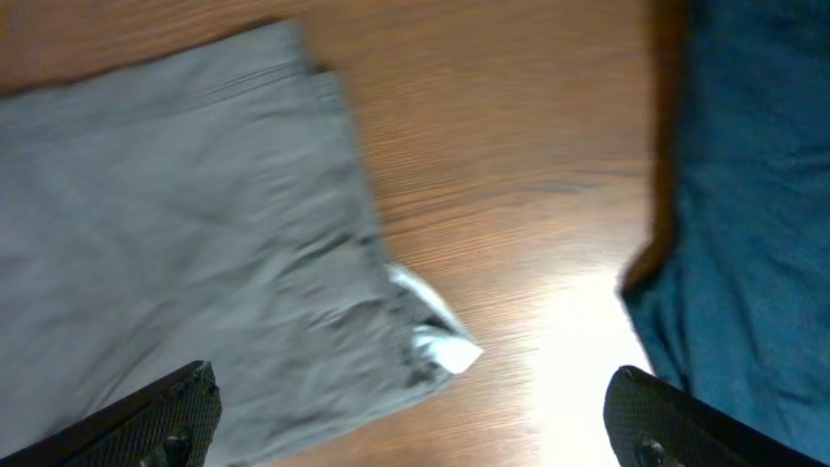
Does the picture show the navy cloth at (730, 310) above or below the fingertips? above
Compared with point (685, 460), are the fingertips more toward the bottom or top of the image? top
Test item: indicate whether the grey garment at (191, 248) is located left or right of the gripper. left
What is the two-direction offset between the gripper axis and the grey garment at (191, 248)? left: 17.0 centimeters, then down: 7.4 centimeters
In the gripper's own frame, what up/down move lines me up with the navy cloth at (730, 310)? down: 11.5 centimeters
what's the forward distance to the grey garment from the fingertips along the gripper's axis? 21.4 centimeters
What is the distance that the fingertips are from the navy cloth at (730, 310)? 33.1 centimeters
